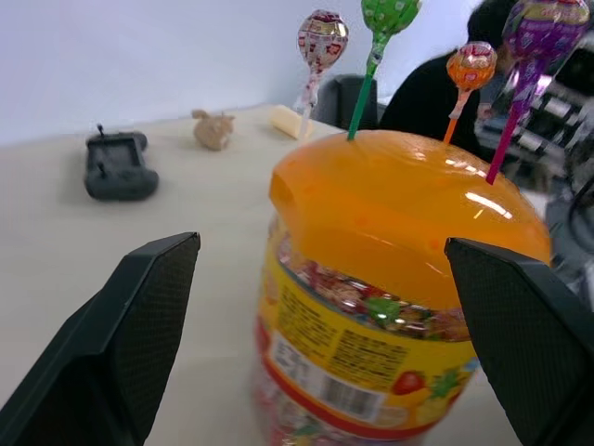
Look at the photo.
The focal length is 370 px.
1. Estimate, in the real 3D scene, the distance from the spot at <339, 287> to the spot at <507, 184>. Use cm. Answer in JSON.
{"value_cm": 10.0}
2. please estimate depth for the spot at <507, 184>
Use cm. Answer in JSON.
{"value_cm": 17.4}
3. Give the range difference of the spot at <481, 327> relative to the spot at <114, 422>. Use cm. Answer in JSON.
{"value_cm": 2.2}
